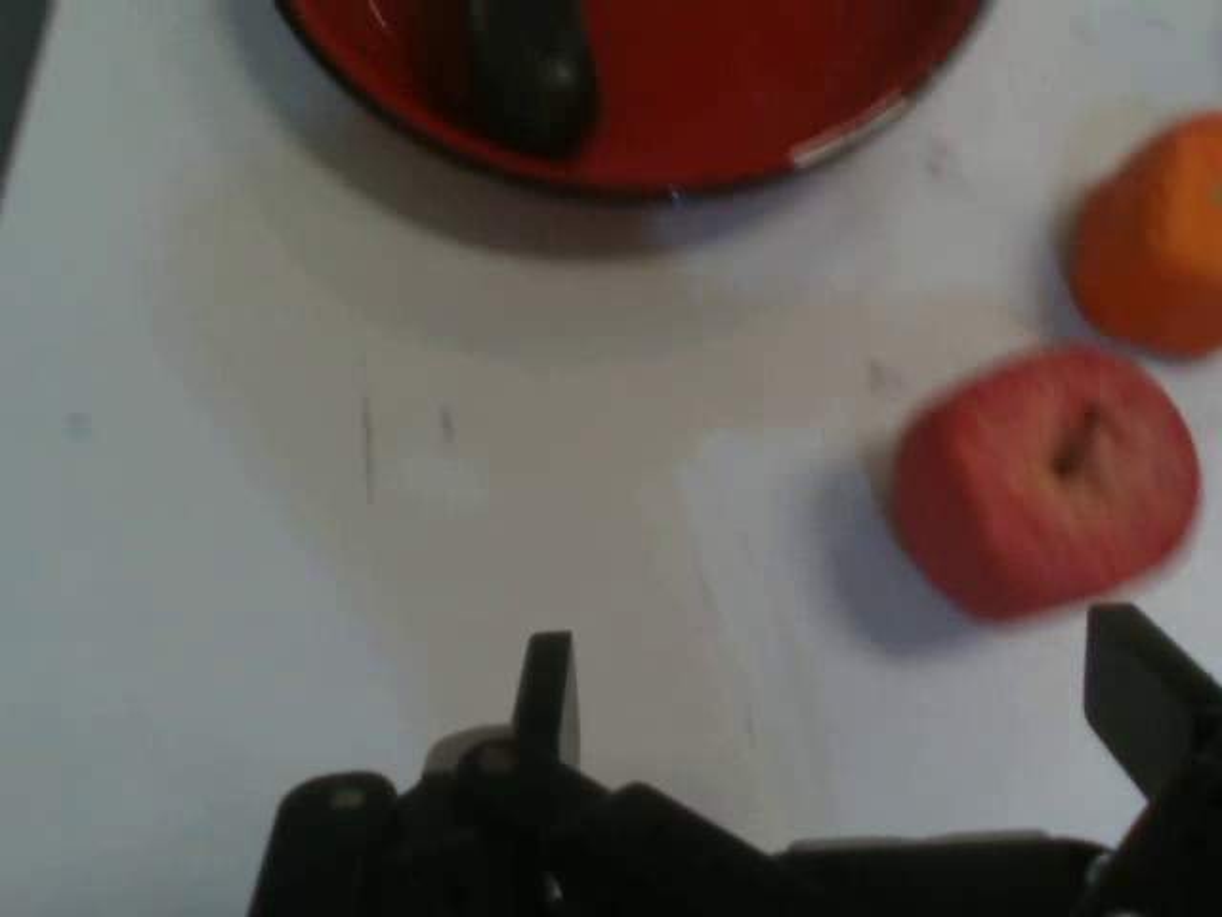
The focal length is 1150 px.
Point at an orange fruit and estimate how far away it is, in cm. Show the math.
Position in the image: (1152, 237)
Edge pixels: (1143, 146), (1143, 348)
Apparent span = 348 - 146 = 202 px
Actual span ≈ 5.8 cm
Depth = focal length * actual span / apparent span = 1150 * 5.8 / 202 = 33.0 cm
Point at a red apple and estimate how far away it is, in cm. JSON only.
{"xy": [1047, 478], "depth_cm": 28.3}
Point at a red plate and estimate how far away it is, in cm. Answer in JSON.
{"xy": [764, 115], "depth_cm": 36.7}
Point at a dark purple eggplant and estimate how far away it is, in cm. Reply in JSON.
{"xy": [524, 69], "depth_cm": 33.1}
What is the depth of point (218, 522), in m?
0.333
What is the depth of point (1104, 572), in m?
0.280
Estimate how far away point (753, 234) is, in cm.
36.0
